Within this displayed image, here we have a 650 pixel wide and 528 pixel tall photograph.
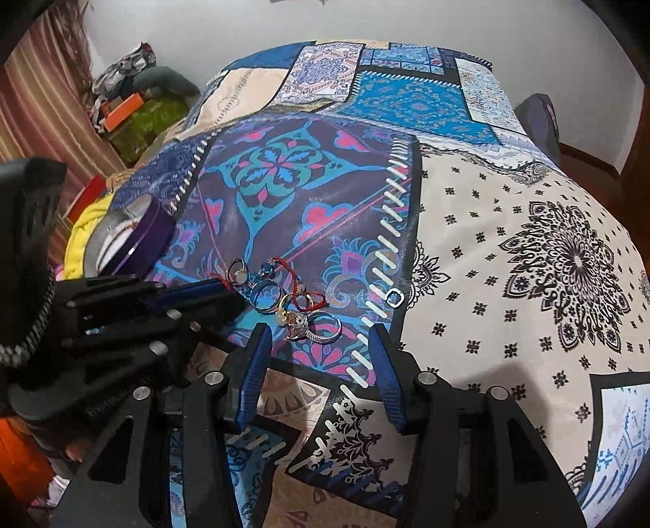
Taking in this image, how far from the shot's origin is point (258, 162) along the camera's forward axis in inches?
7.41

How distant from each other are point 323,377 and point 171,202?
0.704 feet

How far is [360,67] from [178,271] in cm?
54.4

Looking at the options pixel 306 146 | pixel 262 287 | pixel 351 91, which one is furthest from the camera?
pixel 351 91

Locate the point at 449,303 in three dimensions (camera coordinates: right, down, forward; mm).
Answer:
(67, 17, 114)

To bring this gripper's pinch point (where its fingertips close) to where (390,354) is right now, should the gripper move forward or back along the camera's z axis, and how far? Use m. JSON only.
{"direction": "back", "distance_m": 0.039}

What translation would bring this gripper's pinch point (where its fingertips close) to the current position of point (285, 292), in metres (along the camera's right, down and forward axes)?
(-0.020, -0.022, 0.022)

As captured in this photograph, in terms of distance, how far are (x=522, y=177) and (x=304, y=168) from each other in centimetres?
18.6

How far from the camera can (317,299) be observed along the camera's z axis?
0.15 m

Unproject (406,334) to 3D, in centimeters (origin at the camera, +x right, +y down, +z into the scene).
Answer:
(4.5, 3.3, 11.8)

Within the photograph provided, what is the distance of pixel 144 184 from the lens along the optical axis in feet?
0.81

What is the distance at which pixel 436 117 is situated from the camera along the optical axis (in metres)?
0.32

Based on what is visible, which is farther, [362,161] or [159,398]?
[362,161]

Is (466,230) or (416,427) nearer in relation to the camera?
(416,427)

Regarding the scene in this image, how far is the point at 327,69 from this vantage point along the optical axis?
1.450ft

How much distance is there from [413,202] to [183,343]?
153 mm

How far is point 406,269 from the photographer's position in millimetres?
139

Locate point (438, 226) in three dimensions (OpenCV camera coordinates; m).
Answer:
(0.073, -0.025, 0.137)

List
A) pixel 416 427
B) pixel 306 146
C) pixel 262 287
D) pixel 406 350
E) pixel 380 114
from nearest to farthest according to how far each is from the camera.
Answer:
1. pixel 416 427
2. pixel 406 350
3. pixel 262 287
4. pixel 306 146
5. pixel 380 114

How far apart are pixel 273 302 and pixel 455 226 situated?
12.0 centimetres

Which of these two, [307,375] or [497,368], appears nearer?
[497,368]

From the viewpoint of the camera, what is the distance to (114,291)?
114 mm

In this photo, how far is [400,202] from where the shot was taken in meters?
0.15

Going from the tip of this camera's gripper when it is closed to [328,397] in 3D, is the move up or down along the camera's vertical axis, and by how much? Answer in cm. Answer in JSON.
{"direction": "down", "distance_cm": 2.8}

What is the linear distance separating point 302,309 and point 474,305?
0.307ft

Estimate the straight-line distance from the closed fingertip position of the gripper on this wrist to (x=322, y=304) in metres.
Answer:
0.02

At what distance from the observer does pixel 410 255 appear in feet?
0.46
